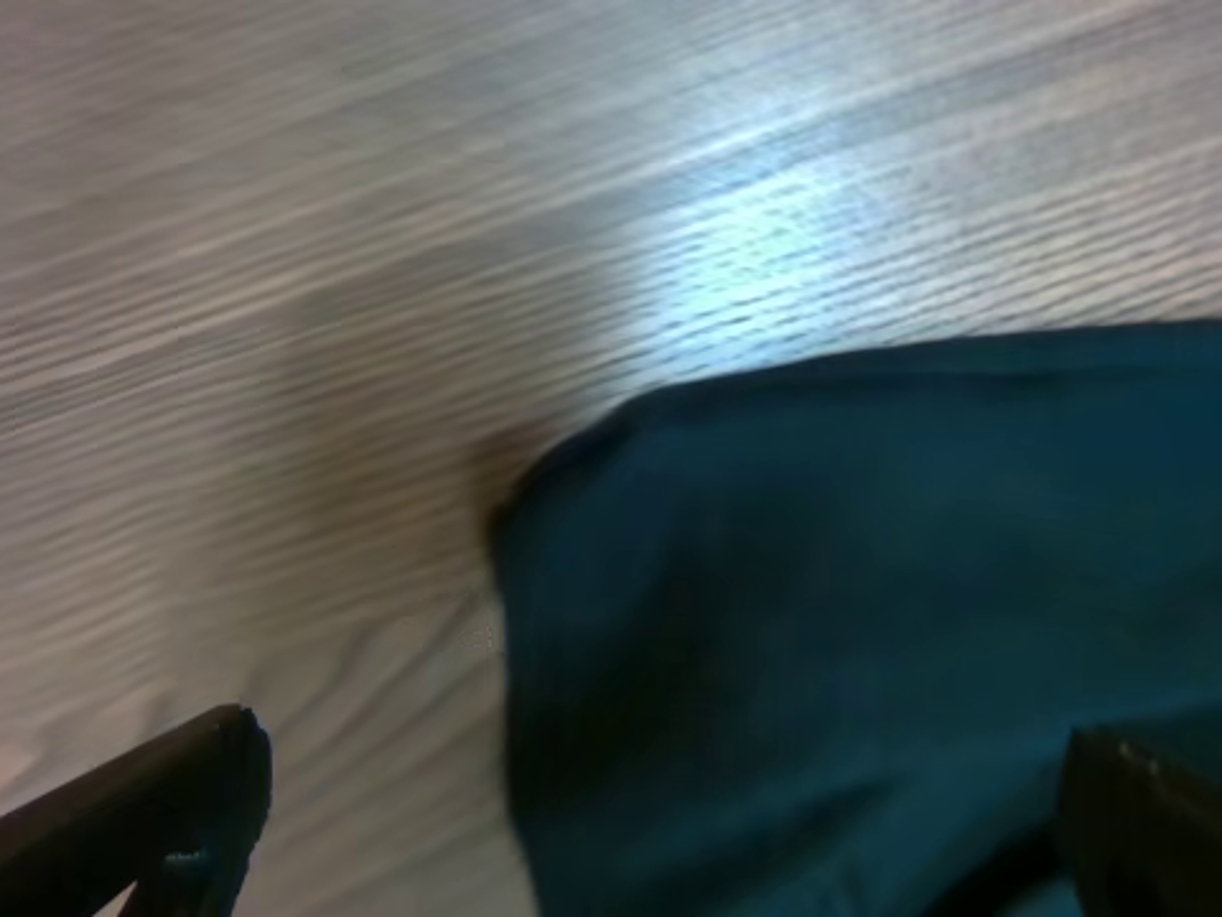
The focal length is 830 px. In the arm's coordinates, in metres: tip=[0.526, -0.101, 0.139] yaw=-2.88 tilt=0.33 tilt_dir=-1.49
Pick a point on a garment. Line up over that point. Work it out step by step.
Garment: pixel (879, 561)
Spot straight below the gripper: (636, 517)
Offset right in the image ≈ 0.070 m
Offset up in the image ≈ -0.014 m
Image right, in the arm's axes = (cos(yaw), sin(yaw)) = (cos(-2.88), sin(-2.88)) = (-0.966, -0.259)
Image up, in the arm's axes = (-sin(yaw), cos(yaw)) = (0.259, -0.966)
Move = offset right × image right + offset up × image up = 0.070 × (-0.966, -0.259) + (-0.014) × (0.259, -0.966) = (-0.071, -0.005) m
Target = tip + move = (0.526, -0.101) + (-0.071, -0.005) = (0.455, -0.106) m
Distance to move = √((-0.071)² + (-0.005)²) = 0.071 m
Lined up before the move (within 0.02 m)? 0.071 ≥ 0.02, so no
